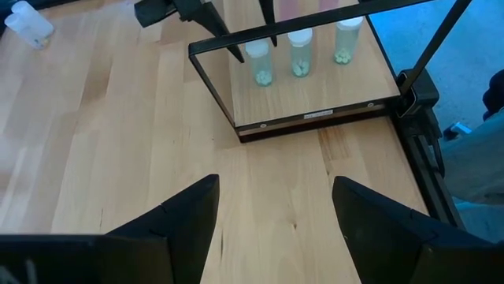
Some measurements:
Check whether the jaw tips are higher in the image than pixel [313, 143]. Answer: No
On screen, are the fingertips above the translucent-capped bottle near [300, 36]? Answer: No
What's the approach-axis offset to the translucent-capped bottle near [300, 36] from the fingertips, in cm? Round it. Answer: 20 cm
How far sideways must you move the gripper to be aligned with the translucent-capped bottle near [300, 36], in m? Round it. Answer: Right by 0.04 m
